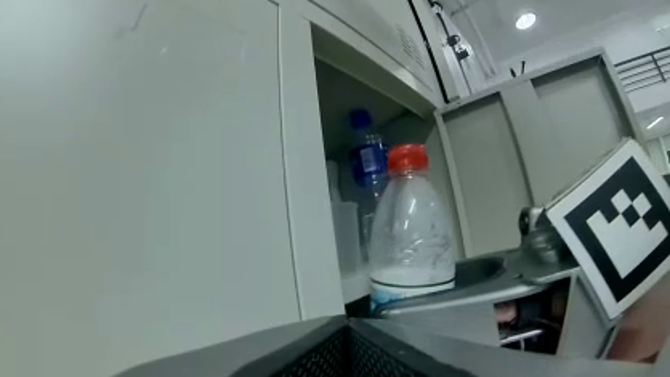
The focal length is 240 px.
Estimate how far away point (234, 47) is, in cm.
11.6
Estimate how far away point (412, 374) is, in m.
0.060
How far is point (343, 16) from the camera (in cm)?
21.2
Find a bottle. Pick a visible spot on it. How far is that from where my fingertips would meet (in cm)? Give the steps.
Where the fingertips would meet: pixel (367, 306), depth: about 11.0 cm
Bottle: pixel (411, 259), depth: about 15.8 cm
Forward = object depth - fingertip depth = 15.8 - 11.0 = 4.8 cm
Right of the fingertips: about 3.3 cm
Down from the fingertips: about -1.0 cm
Distance = sqrt(forward^2 + right^2 + down^2) = sqrt(4.8^2 + 3.3^2 + (-1.0)^2) = 5.9 cm
